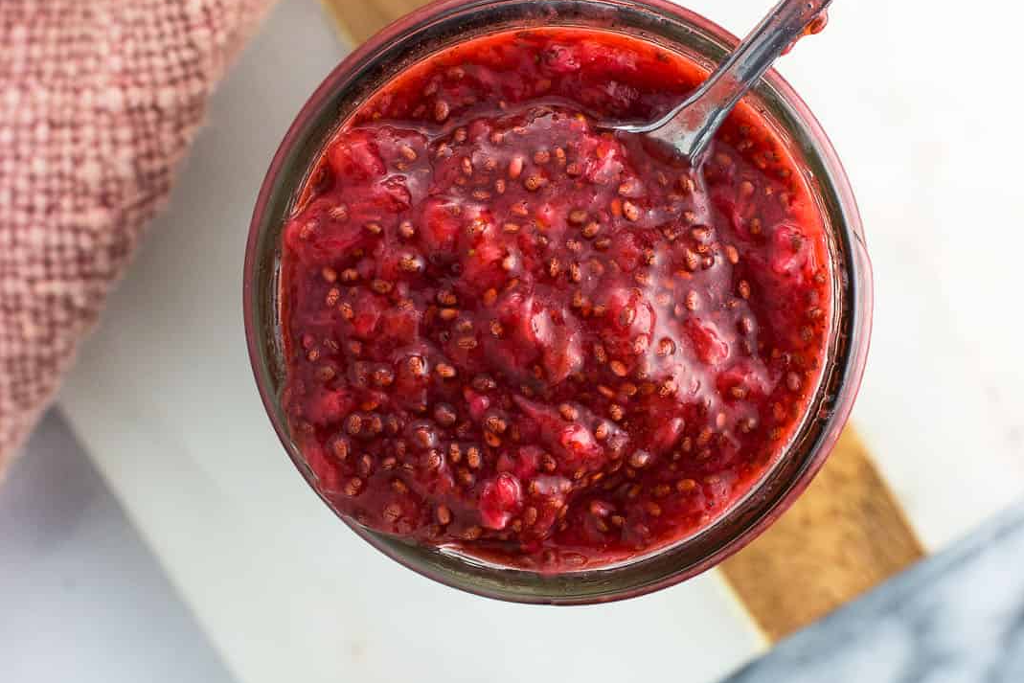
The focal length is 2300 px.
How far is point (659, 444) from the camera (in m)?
0.272
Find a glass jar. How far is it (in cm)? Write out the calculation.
Location: (601, 19)
Opposite edges: (379, 34), (776, 515)
Size in pixels = sqrt((776 - 379)^2 + (515 - 34)^2) = 624 px
Physical size ≈ 7.9 cm
Depth = focal length * physical size / size in pixels = 2300 * 7.9 / 624 = 29.1 cm
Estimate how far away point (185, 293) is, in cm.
34.9
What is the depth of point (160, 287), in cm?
34.9
